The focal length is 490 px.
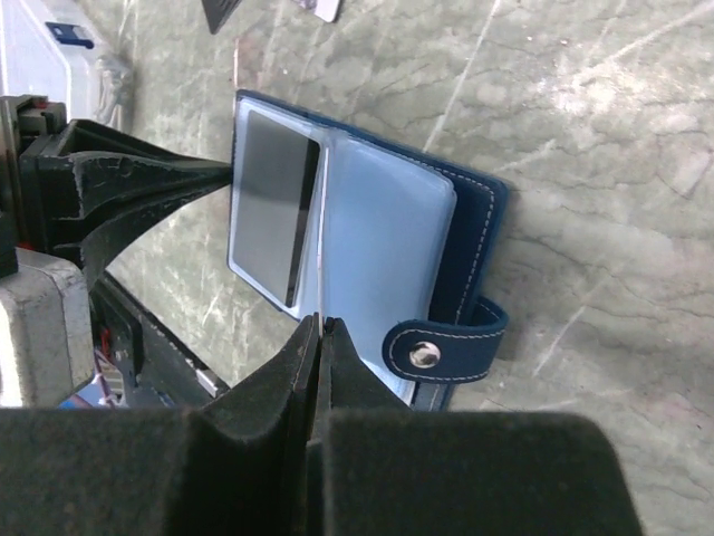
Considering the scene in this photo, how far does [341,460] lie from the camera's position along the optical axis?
0.031 metres

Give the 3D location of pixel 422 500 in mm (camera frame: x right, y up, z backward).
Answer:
(4, -14, -30)

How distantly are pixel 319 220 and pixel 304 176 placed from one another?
0.078 feet

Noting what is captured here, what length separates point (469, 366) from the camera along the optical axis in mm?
146

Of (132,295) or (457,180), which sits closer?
(457,180)

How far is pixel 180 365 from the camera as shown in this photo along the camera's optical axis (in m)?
0.385

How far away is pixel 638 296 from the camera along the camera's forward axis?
13.7 cm

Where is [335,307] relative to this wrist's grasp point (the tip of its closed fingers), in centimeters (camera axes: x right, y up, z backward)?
(0.1, 0.2, -4.8)

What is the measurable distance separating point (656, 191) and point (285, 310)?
0.170m

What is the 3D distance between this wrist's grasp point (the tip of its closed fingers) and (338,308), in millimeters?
46

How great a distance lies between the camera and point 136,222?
0.216 m

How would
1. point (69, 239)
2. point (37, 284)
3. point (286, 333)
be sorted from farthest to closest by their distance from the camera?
point (286, 333), point (69, 239), point (37, 284)

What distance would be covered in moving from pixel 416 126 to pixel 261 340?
0.540 feet

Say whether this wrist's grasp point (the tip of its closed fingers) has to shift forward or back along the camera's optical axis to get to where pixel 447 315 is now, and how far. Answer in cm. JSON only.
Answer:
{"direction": "forward", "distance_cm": 1.9}

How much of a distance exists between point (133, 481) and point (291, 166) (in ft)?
0.649

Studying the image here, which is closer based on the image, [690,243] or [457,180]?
[690,243]

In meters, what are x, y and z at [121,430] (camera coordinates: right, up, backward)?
(-0.016, -0.011, -0.032)

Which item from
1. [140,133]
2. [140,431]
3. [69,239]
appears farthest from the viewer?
[140,133]

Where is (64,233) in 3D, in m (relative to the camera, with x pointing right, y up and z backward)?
(-0.105, 0.012, -0.169)

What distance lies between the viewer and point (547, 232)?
15.2 centimetres

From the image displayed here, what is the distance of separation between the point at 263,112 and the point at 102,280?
0.350 metres

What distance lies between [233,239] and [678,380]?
21.2cm

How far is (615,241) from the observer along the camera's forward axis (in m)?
0.139

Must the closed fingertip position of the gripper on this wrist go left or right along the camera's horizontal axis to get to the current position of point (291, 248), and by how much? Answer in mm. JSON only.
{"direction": "left", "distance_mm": 21}

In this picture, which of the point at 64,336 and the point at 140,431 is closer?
the point at 140,431

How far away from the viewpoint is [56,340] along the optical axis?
0.126 meters

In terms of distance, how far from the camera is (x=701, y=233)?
0.124 meters
